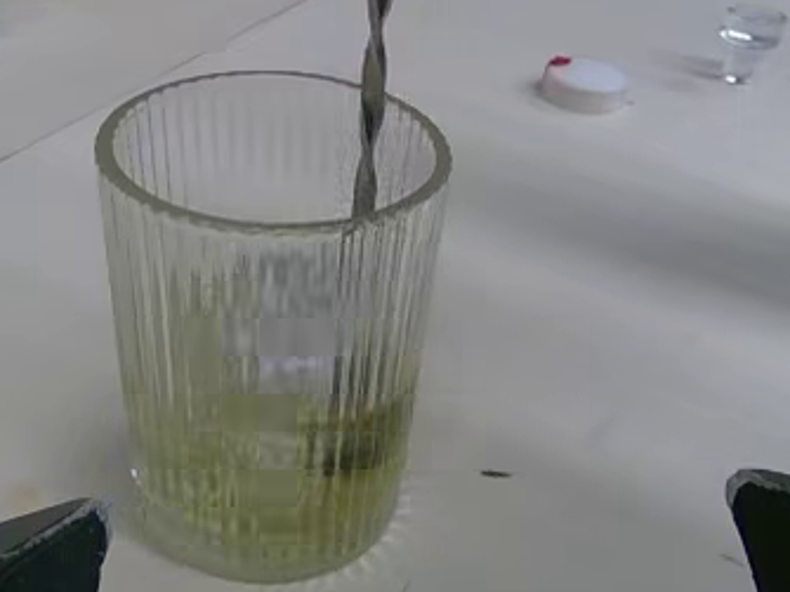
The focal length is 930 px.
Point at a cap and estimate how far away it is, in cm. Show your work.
Pixel: (581, 81)
Opposite edges: (536, 82), (625, 90)
Size in the image = √((625 − 536)² + (90 − 82)²) = 89 px
True size ≈ 3.9 cm
Distance = focal length × true size ÷ size in the image = 930 × 3.9 ÷ 89 = 40.8 cm
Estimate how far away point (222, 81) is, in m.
0.19
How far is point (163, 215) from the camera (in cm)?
16.5
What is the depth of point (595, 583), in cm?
22.0
